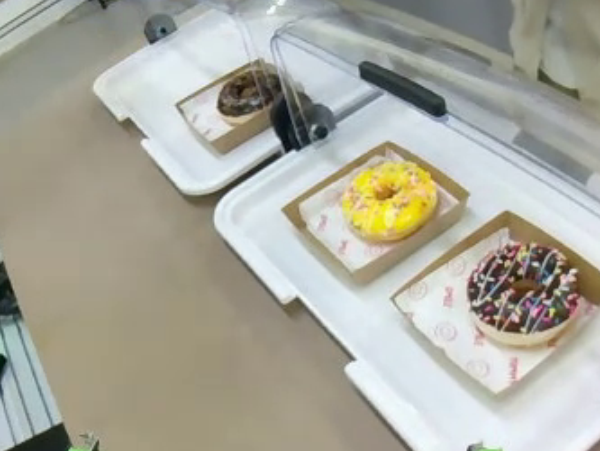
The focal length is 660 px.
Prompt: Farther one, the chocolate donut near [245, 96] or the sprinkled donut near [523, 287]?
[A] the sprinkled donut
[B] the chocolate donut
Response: [B]

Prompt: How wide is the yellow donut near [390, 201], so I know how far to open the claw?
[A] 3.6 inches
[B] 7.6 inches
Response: [A]

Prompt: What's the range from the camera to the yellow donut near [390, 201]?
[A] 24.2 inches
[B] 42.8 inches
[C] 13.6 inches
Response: [A]

